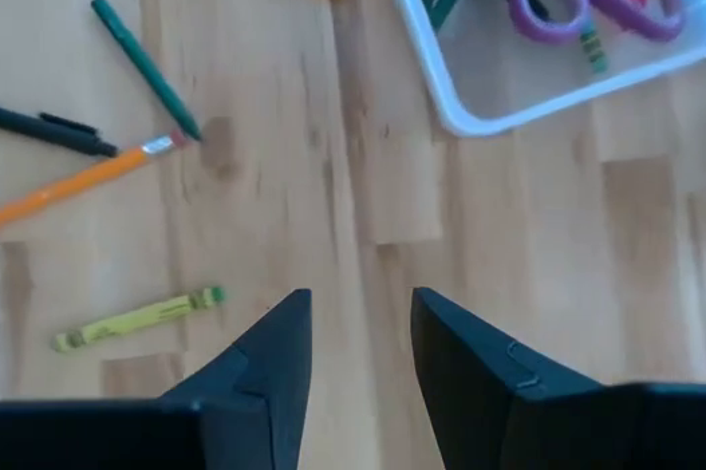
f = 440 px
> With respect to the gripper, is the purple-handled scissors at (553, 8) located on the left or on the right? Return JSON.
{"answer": "right"}
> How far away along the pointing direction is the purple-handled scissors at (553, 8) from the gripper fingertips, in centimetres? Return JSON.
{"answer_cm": 15.9}
